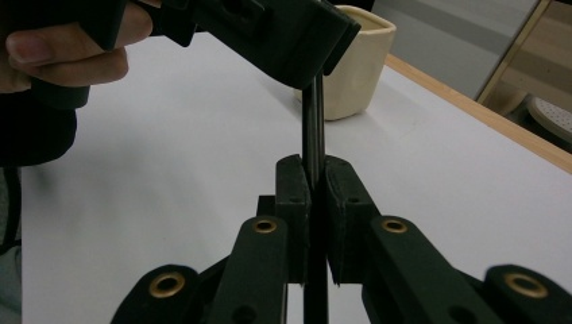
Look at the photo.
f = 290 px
camera-nearest of point (410, 97) and point (553, 45)	point (410, 97)
point (348, 209) distance to camera (meters)	0.074
depth to point (186, 91) (meters)	0.369
point (452, 23) depth (meters)	1.305
